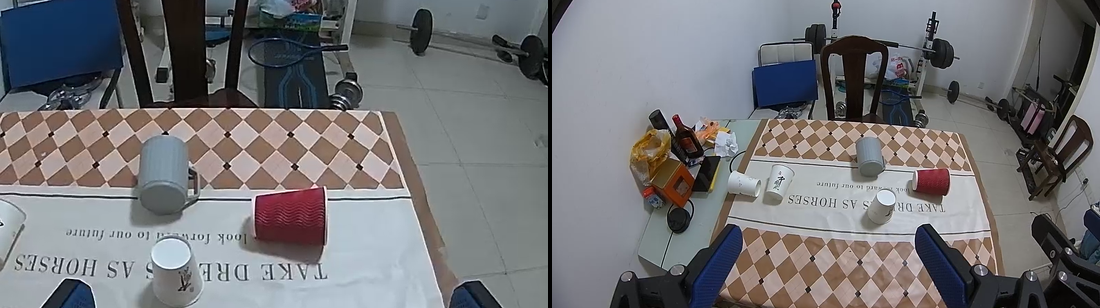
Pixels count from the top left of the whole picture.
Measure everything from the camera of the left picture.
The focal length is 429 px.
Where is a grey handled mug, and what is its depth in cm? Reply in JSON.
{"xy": [165, 175], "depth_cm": 64.3}
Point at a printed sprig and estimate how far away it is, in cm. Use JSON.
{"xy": [175, 272], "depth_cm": 52.1}
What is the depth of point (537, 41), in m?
2.513
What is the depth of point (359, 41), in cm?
265.6
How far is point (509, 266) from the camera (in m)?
1.488
